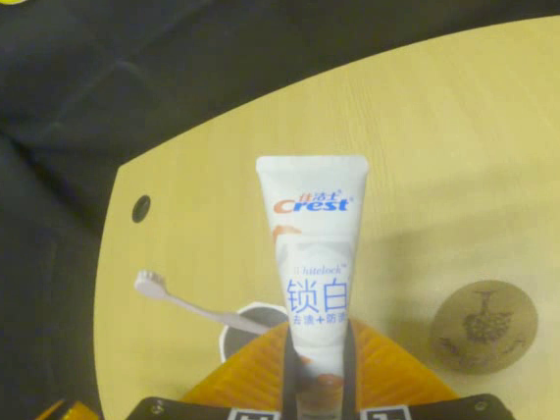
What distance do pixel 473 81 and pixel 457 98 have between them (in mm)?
42

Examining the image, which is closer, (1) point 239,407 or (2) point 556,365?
(1) point 239,407

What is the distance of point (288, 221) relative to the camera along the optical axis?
4.40 inches

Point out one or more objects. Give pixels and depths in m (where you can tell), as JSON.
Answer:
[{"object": "round cork coaster", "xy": [483, 326], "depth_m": 0.221}, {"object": "desktop", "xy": [524, 159], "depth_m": 0.263}, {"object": "toothpaste tube", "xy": [316, 248], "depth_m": 0.112}, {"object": "toothbrush", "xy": [180, 301]}]

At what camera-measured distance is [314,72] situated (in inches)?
22.24

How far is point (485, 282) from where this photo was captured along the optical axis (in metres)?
0.24

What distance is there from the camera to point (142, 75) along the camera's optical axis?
618 millimetres

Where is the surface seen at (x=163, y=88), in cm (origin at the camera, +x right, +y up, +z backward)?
(-25.9, 30.1, -63.2)

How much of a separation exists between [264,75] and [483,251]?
0.53 meters

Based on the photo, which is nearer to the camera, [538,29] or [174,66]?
[538,29]

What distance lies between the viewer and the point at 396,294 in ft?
0.90

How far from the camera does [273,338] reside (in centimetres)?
12.8

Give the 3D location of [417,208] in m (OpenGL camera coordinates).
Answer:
(0.138, 0.003, -0.305)

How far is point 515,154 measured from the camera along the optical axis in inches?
10.63

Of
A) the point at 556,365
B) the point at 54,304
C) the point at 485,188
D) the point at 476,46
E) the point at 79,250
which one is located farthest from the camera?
the point at 79,250

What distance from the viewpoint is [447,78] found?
1.177ft

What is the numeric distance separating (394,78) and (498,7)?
269mm

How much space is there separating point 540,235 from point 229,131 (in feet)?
1.59
